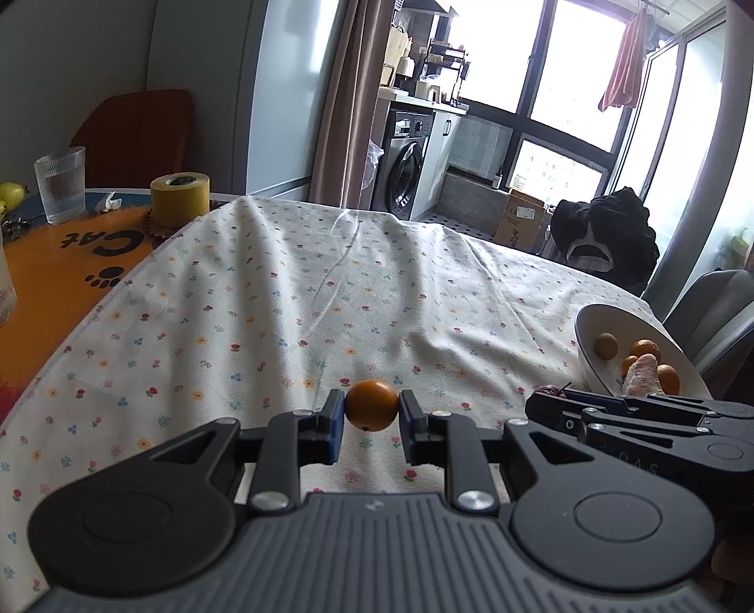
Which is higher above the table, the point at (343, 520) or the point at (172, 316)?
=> point at (343, 520)
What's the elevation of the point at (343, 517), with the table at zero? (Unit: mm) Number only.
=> 116
